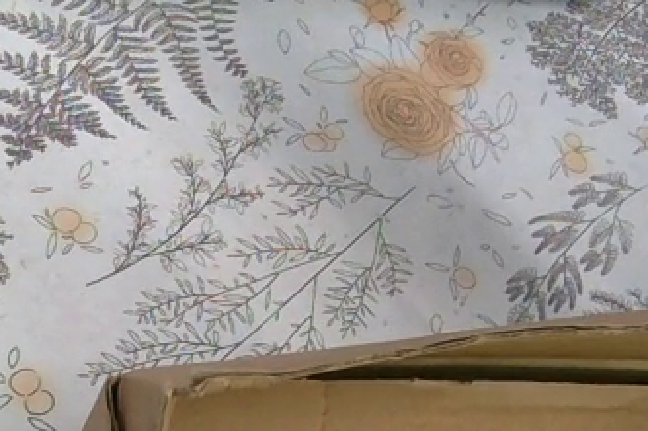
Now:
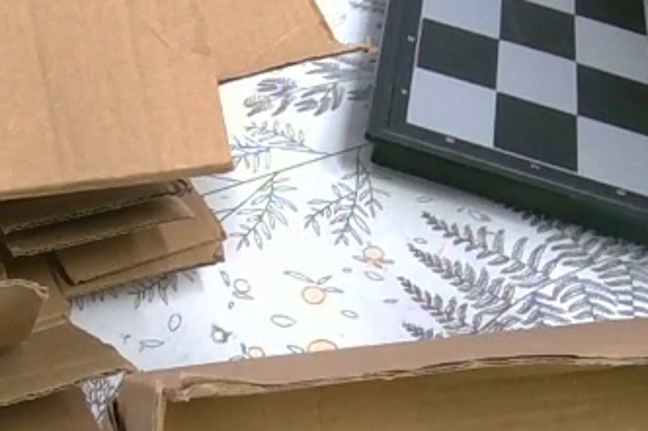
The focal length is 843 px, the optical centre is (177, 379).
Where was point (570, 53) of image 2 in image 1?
out of view
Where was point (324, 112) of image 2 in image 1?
out of view
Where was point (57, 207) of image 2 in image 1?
out of view
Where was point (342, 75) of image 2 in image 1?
out of view
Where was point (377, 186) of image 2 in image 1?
out of view
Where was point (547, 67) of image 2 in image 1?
out of view
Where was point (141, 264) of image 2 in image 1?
out of view
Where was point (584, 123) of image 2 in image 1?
out of view
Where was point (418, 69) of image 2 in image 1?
out of view
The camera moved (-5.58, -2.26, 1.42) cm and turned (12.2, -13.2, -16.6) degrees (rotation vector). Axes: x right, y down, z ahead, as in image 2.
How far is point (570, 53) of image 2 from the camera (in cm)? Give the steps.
In image 1: out of view, so can't triangulate
Estimated depth ≈ 37.0 cm
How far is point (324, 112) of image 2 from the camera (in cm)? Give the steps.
In image 1: out of view, so can't triangulate
Estimated depth ≈ 35.5 cm
